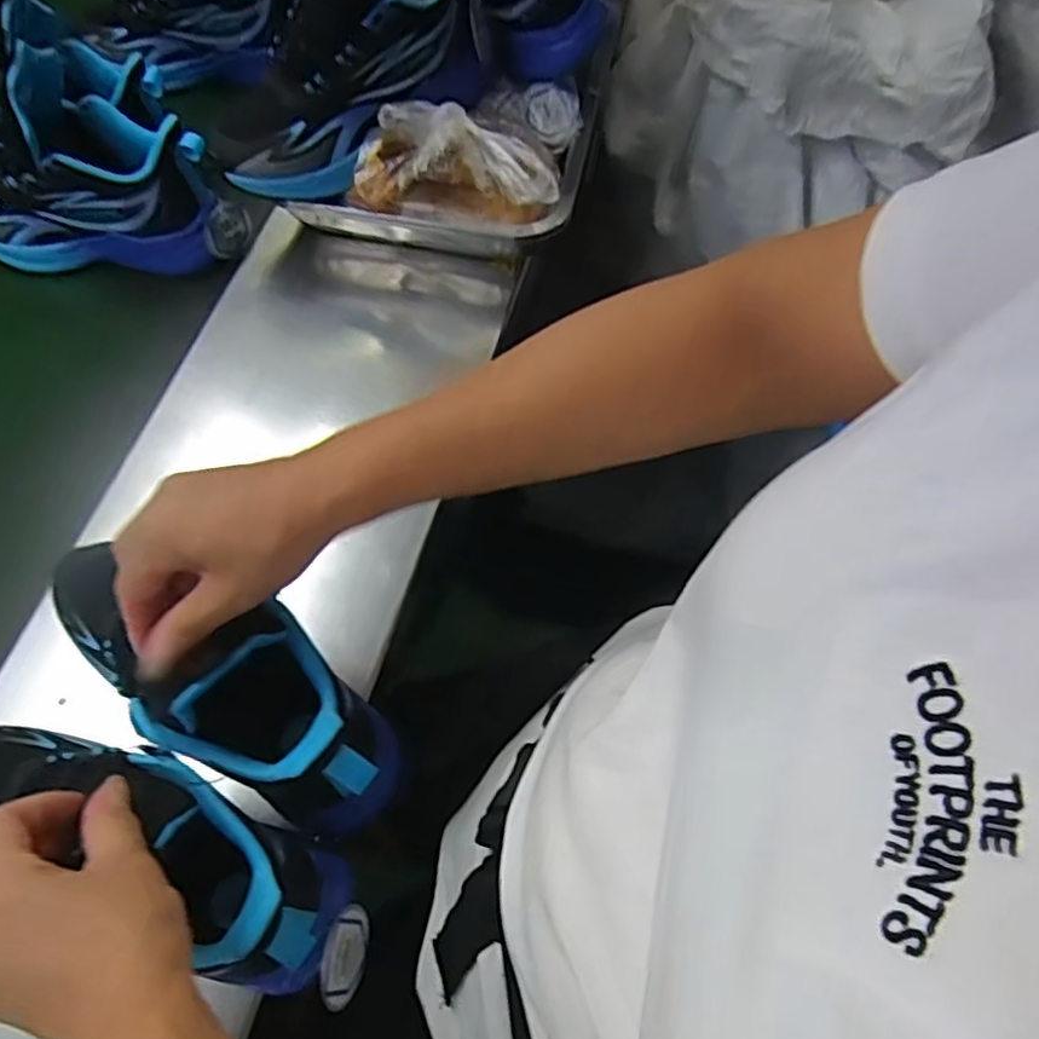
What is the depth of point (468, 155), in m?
0.55
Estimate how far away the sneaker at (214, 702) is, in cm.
40.9
